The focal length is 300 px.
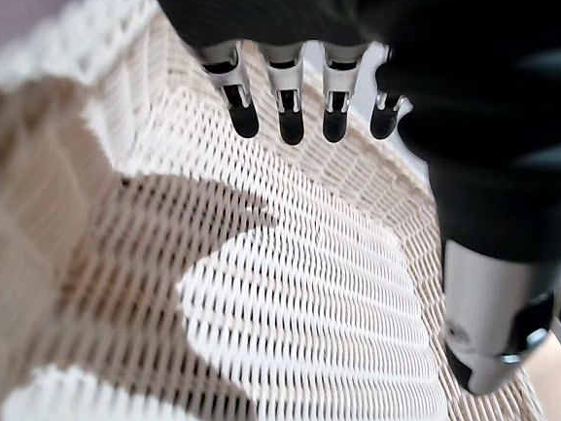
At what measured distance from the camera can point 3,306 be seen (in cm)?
8.8

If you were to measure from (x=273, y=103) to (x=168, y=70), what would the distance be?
0.237 feet

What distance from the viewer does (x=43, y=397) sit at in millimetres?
97

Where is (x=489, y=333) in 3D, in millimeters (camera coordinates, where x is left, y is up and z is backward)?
(-49, -29, -68)

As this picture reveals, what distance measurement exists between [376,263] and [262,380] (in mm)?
167

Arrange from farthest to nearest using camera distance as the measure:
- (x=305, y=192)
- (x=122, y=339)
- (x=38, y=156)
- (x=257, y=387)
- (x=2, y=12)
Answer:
(x=305, y=192) → (x=2, y=12) → (x=257, y=387) → (x=122, y=339) → (x=38, y=156)

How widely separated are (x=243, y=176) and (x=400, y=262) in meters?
0.195

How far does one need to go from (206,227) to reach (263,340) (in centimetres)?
6.9

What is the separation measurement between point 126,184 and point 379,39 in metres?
0.136

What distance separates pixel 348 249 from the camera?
0.842ft

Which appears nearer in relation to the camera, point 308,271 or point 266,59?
point 266,59

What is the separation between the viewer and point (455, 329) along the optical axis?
0.075m

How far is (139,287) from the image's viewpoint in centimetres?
13.4

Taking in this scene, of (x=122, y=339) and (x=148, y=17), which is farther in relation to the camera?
(x=148, y=17)

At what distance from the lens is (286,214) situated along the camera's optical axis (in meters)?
0.225

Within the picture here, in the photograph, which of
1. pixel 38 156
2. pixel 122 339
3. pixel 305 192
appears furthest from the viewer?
pixel 305 192

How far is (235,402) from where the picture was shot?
0.439ft

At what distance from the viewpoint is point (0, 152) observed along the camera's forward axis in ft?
0.251

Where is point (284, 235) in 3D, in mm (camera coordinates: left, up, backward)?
(-3, -18, -212)

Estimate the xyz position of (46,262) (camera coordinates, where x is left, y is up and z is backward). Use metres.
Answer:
(0.077, -0.017, -0.105)

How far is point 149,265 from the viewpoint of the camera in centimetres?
14.1

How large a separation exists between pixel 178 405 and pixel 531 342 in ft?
0.395

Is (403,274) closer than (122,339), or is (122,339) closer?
(122,339)
